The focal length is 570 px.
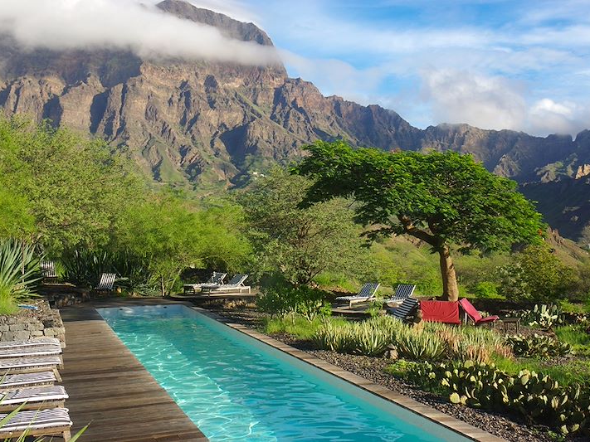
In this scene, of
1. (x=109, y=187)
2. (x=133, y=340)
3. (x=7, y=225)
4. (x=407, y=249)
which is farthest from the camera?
(x=407, y=249)

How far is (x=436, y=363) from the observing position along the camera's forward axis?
840cm

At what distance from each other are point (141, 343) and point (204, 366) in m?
2.91

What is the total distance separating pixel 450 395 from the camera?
6.39m

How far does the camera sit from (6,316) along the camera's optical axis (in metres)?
9.75

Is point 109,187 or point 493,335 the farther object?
point 109,187

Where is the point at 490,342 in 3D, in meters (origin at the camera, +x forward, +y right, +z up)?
(9.05, 3.09, -1.93)

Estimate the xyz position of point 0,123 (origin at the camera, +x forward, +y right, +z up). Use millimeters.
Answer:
(20308, -10515, 3466)

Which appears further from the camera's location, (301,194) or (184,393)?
(301,194)

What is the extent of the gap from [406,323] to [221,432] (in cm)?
537

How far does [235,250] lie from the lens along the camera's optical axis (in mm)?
23088

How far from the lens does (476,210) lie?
1273cm

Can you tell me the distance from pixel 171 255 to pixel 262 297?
775 cm

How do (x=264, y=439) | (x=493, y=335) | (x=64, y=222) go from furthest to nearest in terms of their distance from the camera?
1. (x=64, y=222)
2. (x=493, y=335)
3. (x=264, y=439)

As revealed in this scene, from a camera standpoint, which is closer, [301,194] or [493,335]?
[493,335]

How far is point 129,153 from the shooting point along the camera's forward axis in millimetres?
32849

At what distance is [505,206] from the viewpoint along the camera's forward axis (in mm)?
13124

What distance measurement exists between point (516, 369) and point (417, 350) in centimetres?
157

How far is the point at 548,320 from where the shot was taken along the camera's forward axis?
38.6 feet

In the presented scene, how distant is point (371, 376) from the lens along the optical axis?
7.66 m

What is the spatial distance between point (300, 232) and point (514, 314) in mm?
6459

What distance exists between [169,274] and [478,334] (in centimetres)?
1405

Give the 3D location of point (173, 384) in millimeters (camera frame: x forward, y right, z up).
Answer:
(8912, -1892, -2554)
